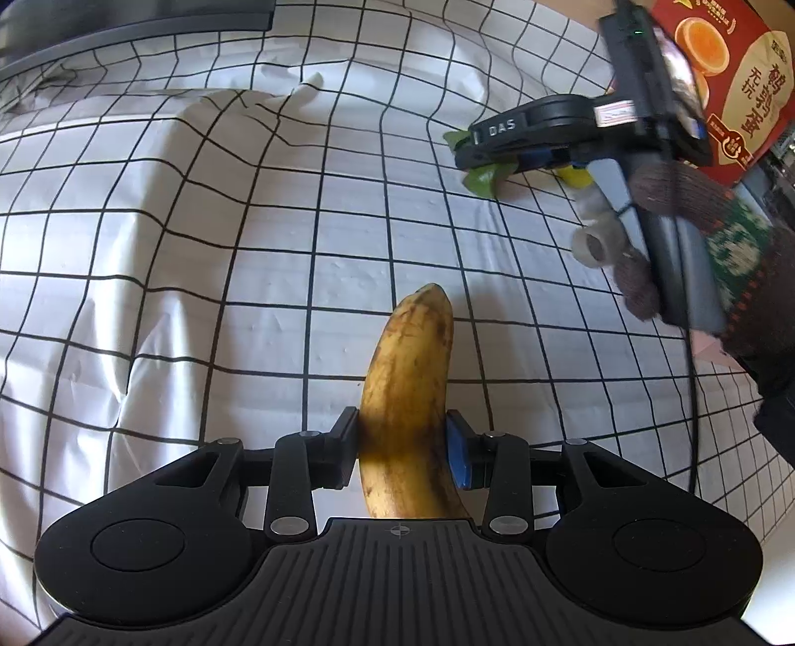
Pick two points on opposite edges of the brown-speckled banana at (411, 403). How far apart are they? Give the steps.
Actual size: about 3.3 cm
Edge pixels: (359, 408), (445, 401)
Size in pixels = sqrt((445 - 359)^2 + (408 - 401)^2) = 86 px
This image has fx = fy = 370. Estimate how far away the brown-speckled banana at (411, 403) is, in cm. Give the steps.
Distance from the camera = focal length * actual size / size in pixels = 370 * 3.3 / 86 = 14.2 cm
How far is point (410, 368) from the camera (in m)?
0.141
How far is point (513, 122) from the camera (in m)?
0.187
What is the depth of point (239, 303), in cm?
18.5
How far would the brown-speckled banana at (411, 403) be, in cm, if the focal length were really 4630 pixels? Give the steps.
Distance from the camera = focal length * actual size / size in pixels = 4630 * 3.3 / 86 = 177.7 cm
